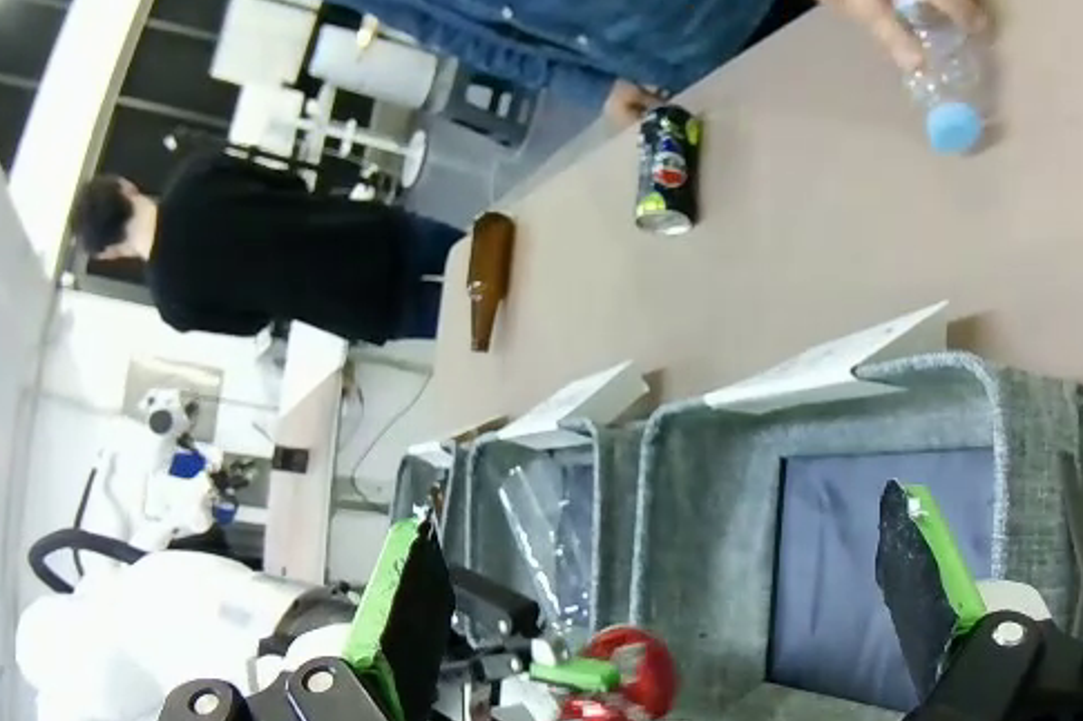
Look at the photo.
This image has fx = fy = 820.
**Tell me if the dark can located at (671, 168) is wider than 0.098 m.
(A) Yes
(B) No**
B

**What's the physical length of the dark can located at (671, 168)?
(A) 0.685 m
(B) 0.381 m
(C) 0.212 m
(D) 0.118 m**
D

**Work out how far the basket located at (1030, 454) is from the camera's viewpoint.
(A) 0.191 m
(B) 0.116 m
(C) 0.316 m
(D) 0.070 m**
C

